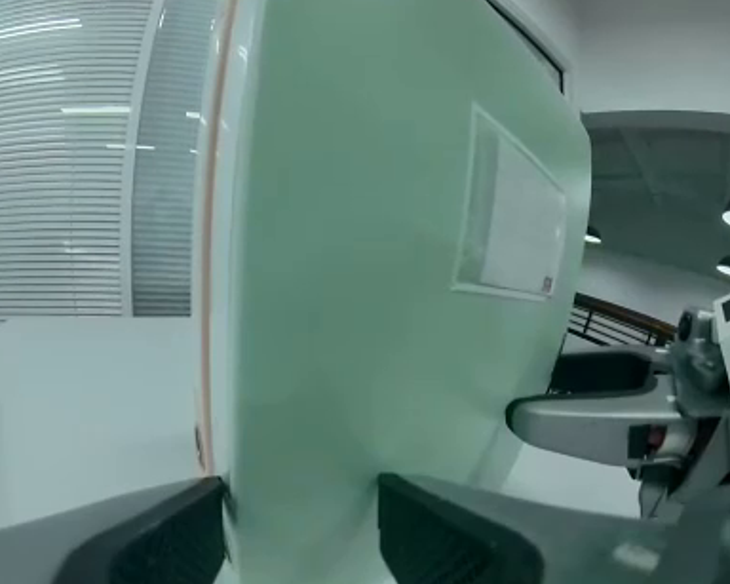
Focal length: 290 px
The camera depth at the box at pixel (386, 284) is 3.1 inches.
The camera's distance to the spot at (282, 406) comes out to 2.6 inches.
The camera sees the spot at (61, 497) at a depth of 4.2 inches.
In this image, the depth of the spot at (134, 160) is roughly 22.7 inches.
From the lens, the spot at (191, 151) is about 26.0 inches away.
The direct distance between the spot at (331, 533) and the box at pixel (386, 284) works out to 3.6 inches.
